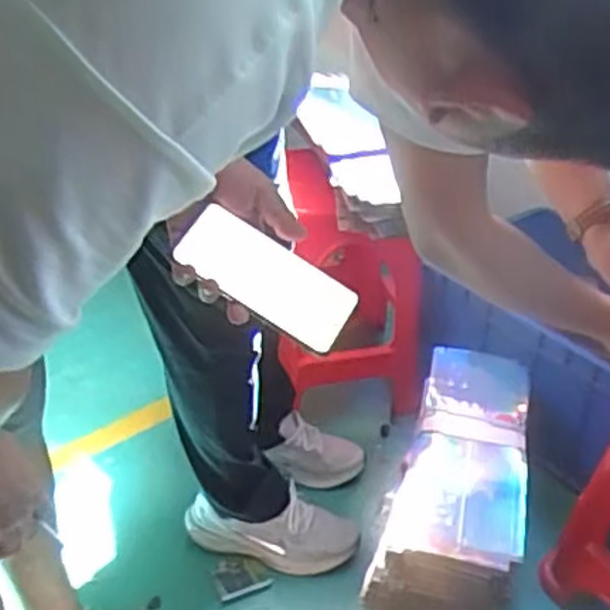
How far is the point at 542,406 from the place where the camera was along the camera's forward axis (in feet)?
5.18

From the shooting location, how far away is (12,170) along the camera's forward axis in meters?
0.39

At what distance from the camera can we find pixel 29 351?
486 mm

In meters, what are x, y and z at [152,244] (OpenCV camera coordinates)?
(-0.202, -0.079, 1.124)

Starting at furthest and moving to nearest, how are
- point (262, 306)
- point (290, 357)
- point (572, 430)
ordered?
point (290, 357), point (572, 430), point (262, 306)

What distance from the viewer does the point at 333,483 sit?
157.0cm

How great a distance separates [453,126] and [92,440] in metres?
1.38

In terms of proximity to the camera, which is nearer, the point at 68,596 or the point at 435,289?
the point at 68,596

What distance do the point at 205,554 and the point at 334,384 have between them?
0.48 m

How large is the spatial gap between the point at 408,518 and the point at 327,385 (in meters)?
0.53

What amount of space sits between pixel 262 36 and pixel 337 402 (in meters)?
1.44

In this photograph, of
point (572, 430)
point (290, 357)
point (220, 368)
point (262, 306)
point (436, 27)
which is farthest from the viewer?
point (290, 357)

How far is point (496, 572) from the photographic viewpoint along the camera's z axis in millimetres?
1200

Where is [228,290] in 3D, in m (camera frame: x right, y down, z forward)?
(-0.065, -0.012, 0.725)

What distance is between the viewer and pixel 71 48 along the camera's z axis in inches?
14.13

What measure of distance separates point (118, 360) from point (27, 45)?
150.0 centimetres

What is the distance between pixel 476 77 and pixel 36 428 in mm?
759

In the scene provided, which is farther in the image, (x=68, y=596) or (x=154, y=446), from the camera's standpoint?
(x=154, y=446)

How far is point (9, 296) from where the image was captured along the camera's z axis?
44.0 cm

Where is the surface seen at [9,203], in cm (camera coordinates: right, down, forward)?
(-13.8, -4.7, 40.1)

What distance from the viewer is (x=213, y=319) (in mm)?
1174

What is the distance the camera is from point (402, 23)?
46.5cm

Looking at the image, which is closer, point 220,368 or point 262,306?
point 262,306
